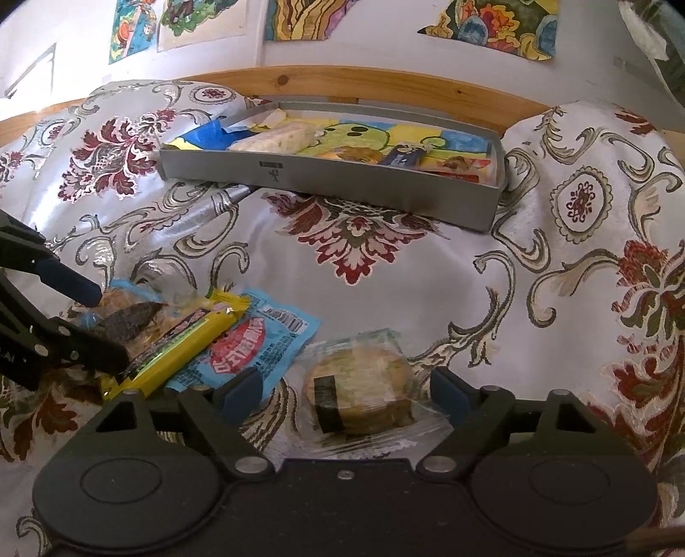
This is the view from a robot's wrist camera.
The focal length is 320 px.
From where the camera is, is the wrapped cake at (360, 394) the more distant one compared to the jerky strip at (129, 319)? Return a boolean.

false

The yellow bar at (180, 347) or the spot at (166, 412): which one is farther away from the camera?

the yellow bar at (180, 347)

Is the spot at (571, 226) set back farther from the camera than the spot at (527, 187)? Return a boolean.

false

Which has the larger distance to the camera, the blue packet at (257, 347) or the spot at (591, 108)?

the spot at (591, 108)

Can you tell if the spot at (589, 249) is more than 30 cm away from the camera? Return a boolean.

false

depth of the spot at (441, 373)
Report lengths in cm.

about 12.0 cm

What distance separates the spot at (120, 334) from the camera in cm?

about 15.3 cm

